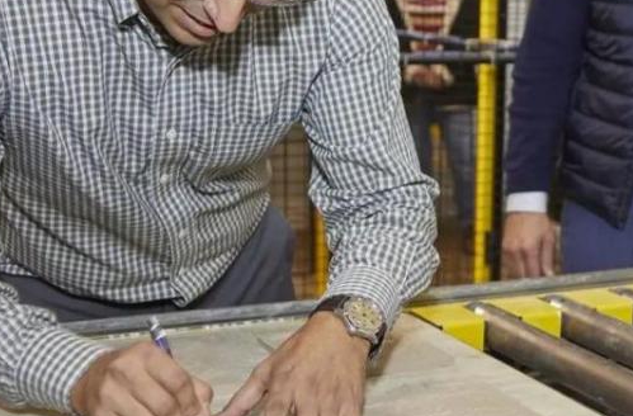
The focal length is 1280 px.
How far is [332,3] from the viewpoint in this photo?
1847 mm

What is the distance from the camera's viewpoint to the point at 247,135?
73.7 inches

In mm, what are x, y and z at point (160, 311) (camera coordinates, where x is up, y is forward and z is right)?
(-164, 2078, -246)

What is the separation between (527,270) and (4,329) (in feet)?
5.44

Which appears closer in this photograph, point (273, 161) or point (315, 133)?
point (315, 133)

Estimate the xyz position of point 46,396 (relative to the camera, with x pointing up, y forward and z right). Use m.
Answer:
(-0.21, 1.49, -0.30)

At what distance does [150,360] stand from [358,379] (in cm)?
25

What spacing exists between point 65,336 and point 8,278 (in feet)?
1.82

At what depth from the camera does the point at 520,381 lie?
5.47ft

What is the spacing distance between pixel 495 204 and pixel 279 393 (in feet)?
12.2

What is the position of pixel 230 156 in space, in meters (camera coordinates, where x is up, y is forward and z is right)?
(0.08, 1.90, -0.12)

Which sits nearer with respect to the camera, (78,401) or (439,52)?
(78,401)

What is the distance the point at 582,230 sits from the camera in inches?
117

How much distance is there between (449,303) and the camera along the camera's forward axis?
2.06 meters

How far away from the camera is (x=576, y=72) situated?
2.96 m

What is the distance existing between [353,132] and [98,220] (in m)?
0.39

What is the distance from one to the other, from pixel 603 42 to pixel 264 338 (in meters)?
1.35

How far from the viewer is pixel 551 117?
115 inches

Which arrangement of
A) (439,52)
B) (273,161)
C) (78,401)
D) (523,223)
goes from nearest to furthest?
(78,401), (523,223), (439,52), (273,161)

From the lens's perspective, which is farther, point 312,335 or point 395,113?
point 395,113

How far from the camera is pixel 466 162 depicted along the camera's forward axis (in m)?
5.42

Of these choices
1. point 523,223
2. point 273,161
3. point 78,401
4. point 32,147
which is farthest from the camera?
point 273,161

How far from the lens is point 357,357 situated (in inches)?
62.1
